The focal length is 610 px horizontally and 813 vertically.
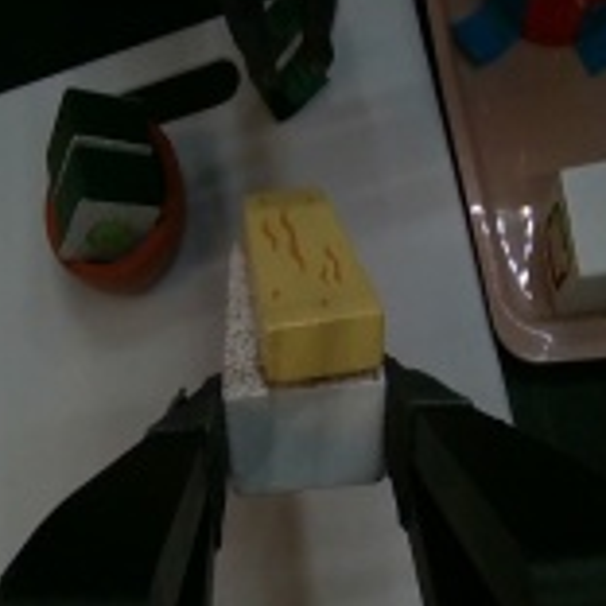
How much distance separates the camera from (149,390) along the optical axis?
252 mm

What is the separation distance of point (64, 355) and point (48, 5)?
0.487ft

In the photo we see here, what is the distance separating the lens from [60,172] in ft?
0.763

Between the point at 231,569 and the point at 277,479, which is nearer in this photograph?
the point at 277,479

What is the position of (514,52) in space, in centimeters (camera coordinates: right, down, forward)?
(8.8, -7.8, 26.0)

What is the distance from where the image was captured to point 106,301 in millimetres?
265

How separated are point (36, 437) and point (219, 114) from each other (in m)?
0.134

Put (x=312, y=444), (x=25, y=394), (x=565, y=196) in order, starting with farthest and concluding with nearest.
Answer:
(x=25, y=394), (x=565, y=196), (x=312, y=444)

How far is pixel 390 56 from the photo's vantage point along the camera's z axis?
0.903ft

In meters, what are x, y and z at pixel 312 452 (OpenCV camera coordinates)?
(0.002, 0.024, 0.128)

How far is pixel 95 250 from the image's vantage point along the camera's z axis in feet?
0.801

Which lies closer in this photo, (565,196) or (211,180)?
(565,196)

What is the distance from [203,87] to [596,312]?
7.19 inches

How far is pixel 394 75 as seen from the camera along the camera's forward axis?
10.71 inches

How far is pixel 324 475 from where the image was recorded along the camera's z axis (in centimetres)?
13.0

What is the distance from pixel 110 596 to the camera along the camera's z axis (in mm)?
71

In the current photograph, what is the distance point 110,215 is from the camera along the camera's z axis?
0.230 meters

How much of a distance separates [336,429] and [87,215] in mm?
140

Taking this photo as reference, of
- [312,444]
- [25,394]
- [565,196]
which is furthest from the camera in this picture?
[25,394]

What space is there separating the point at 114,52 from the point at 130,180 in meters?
0.094

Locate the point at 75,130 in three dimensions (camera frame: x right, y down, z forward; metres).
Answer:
(-0.085, -0.048, 0.225)

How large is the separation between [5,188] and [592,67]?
0.264m
